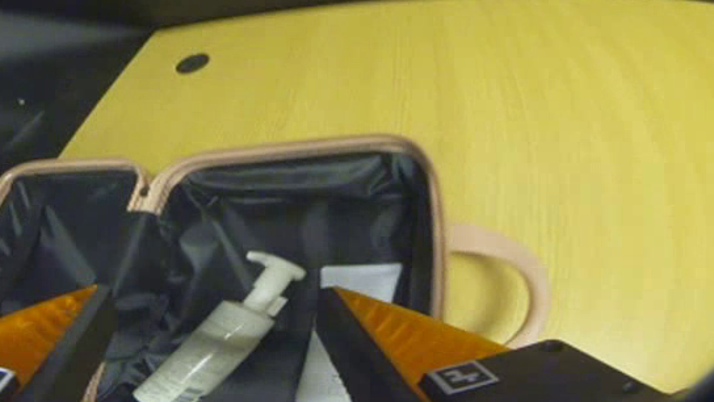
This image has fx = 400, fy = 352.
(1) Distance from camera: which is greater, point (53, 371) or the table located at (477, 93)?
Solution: table located at (477, 93)
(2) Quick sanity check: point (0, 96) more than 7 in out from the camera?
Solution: Yes
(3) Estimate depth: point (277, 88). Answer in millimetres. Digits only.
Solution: 403
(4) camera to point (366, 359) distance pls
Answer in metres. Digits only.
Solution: 0.109
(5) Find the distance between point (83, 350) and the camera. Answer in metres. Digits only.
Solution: 0.091
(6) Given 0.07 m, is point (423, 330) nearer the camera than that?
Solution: No
